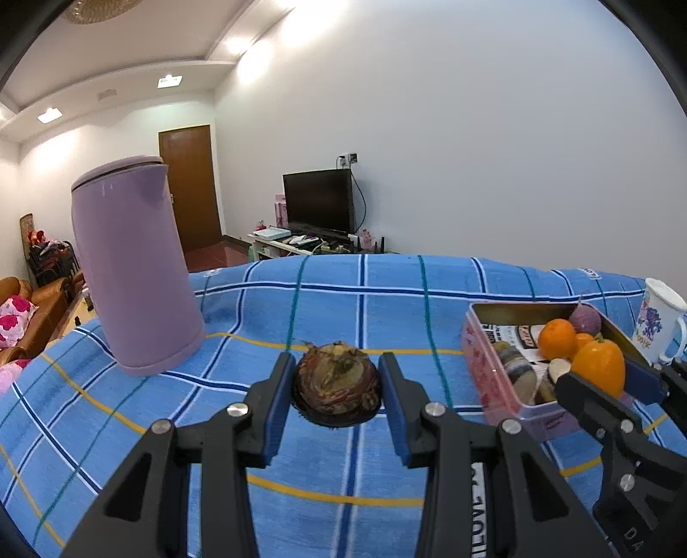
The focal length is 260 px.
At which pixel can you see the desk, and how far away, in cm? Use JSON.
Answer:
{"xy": [386, 300], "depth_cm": 30.6}

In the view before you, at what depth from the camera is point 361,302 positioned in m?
0.309

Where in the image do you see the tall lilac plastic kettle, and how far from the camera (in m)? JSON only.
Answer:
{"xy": [132, 266], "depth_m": 0.201}

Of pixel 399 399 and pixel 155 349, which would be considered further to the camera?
pixel 155 349

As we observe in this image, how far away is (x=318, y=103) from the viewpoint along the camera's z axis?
1689mm

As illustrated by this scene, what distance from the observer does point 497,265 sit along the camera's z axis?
0.311 meters

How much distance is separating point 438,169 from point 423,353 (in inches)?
52.23

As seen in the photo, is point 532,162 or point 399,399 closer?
point 399,399

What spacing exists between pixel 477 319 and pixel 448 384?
6.6 centimetres

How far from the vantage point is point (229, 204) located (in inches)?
141.97

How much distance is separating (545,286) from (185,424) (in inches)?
17.75

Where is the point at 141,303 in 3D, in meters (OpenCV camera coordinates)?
(-0.199, 0.010, 0.216)

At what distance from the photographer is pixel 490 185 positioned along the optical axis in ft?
3.487

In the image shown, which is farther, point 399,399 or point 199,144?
point 199,144

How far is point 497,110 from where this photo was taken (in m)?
0.862

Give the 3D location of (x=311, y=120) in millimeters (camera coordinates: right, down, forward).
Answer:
(-202, -1431, 1817)

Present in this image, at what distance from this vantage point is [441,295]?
0.986ft

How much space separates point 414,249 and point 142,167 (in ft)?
5.029

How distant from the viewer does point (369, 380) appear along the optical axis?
10.5 cm
